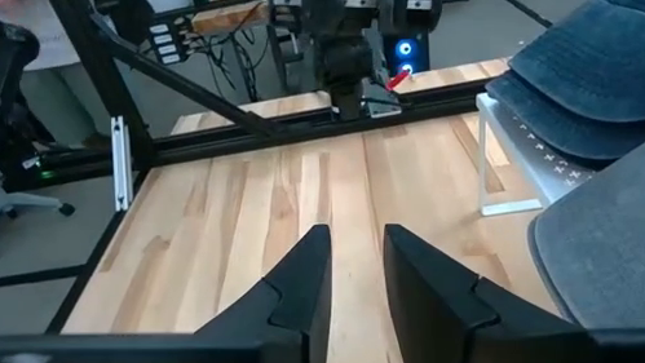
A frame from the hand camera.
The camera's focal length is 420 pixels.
1. the camera and the surface at 605,5 less than 0.4 meters apart? (yes/no)
yes
2. Report the depth value at the surface at 618,172. Use m.
0.216
3. Distance of the surface at 450,309 from the lens? Use m.
0.065
4. Estimate how far from the lens the surface at 624,203 is. Use m.
0.196
5. For my depth test, please say which of the surface at 513,311 and the surface at 336,109 is the farther object.
surface at 336,109
6. Estimate depth: the surface at 319,9. Use m.
0.428
7. Report the point-to-point distance between the surface at 624,203 and the surface at 513,311. Use m.
0.176
